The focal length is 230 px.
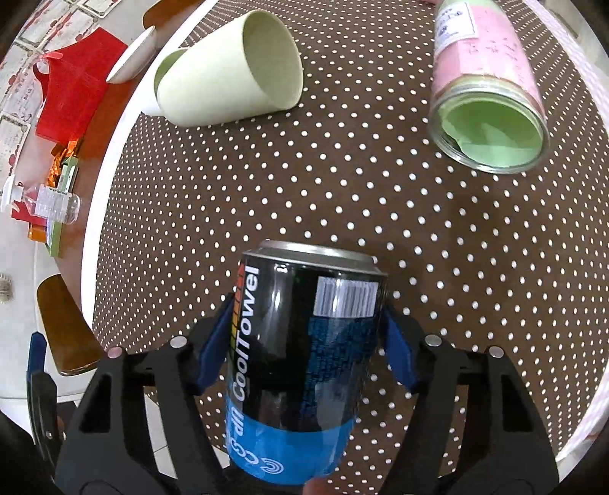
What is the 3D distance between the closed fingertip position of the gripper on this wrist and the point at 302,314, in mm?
55

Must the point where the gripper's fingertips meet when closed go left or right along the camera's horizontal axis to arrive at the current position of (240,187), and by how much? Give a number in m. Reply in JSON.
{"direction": "left", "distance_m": 0.046}

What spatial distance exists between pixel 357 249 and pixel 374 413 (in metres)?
0.099

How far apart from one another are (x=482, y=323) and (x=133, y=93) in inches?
21.66

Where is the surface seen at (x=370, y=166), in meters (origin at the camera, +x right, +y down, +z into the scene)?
(0.038, -0.040, 0.128)

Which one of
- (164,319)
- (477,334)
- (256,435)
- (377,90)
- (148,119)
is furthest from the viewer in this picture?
(148,119)

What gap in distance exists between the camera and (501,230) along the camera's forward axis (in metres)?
0.098

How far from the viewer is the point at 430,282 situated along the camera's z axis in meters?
0.109

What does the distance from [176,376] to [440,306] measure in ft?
0.399

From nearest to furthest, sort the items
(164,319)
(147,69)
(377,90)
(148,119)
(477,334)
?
(477,334) < (377,90) < (164,319) < (148,119) < (147,69)

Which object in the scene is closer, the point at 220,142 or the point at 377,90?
the point at 377,90

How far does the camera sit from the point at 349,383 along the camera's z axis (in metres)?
0.078

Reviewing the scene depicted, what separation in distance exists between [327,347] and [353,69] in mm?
178

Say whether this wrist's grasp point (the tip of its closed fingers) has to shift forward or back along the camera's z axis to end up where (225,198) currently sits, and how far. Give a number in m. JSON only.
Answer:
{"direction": "forward", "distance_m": 0.028}

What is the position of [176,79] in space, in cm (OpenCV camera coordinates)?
(-8.6, -10.5, 11.4)

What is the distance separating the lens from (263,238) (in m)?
0.142

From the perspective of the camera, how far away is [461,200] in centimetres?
10.9

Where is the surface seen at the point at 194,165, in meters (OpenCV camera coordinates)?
(-0.092, -0.059, 0.174)

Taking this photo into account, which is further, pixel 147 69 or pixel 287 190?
pixel 147 69

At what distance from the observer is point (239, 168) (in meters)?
0.157

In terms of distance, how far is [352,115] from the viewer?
5.38 inches

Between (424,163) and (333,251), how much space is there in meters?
0.080

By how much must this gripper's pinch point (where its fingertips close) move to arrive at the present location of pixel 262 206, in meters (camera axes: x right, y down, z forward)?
(-0.028, -0.055, 0.017)

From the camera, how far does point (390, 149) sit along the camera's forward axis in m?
0.126

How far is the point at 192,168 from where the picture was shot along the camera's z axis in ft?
0.573

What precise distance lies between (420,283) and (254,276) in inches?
3.29

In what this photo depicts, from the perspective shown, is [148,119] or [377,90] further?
[148,119]
